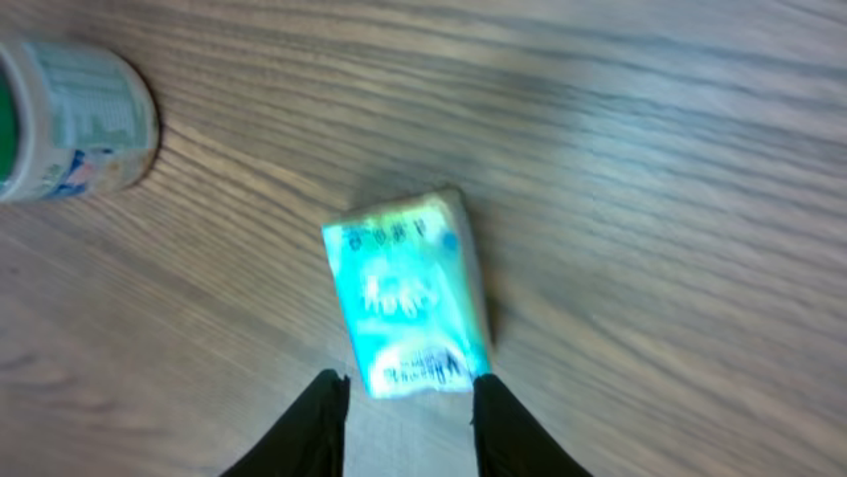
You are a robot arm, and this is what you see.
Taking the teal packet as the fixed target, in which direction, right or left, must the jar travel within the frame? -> right
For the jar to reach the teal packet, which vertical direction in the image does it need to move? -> down
